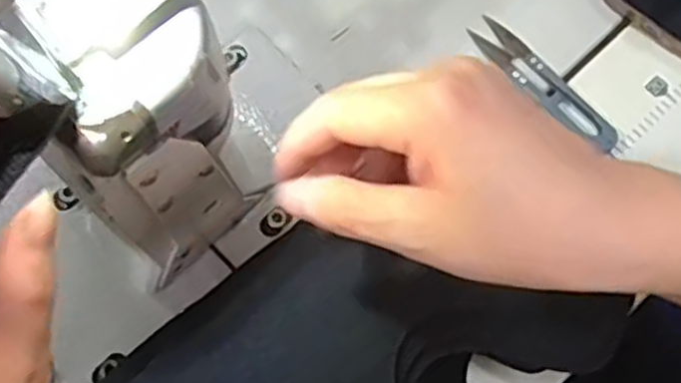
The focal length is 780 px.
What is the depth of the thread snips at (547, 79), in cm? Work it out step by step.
Opposite edges: (482, 17), (617, 143)
True size ≈ 10.4 cm
Apparent size = √((617 − 482)² + (143 − 17)²) = 185 px
Depth = focal length × true size / apparent size = 780 × 10.4 / 185 = 43.8 cm
